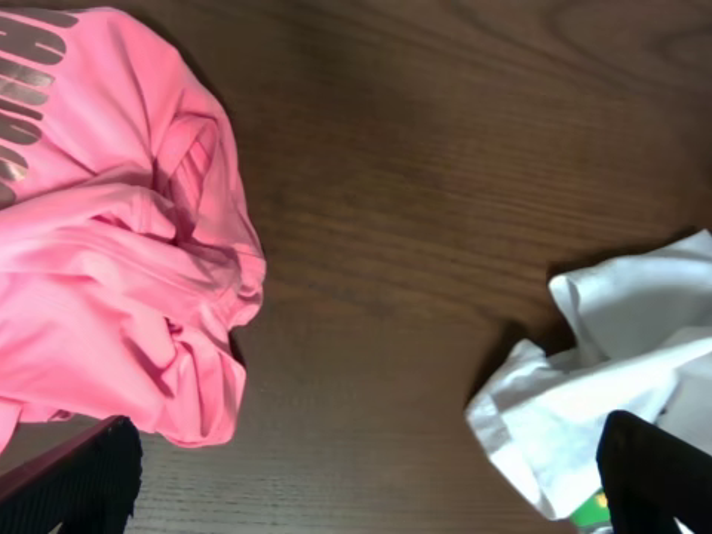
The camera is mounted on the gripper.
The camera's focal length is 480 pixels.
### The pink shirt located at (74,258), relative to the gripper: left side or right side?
left

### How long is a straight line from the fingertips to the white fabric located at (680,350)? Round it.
31 centimeters

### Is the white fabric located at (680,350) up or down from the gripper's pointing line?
down

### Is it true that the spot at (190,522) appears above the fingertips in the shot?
no

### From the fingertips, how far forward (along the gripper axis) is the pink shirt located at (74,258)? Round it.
14 centimeters

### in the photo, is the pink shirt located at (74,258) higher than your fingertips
yes

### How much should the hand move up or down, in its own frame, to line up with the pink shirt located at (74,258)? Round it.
down 3 centimeters

